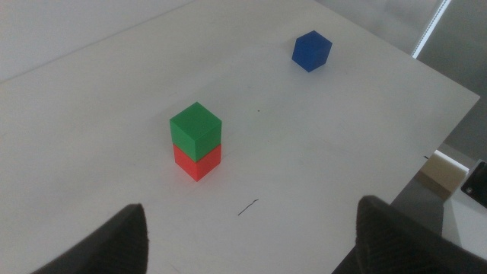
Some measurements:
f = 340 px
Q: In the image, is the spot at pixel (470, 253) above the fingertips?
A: No.
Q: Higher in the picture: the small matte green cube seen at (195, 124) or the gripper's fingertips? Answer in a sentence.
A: The small matte green cube seen at (195, 124) is higher in the picture.
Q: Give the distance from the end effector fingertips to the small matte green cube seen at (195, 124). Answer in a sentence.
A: Measured from the fingertips, the small matte green cube seen at (195, 124) is 0.35 m away.
